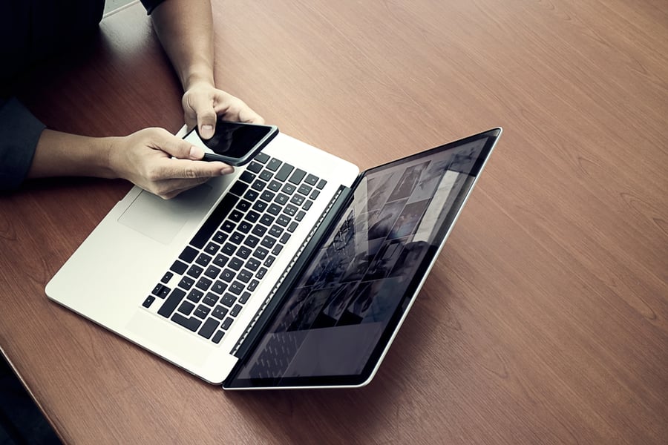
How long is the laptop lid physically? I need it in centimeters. About 38.7 centimeters
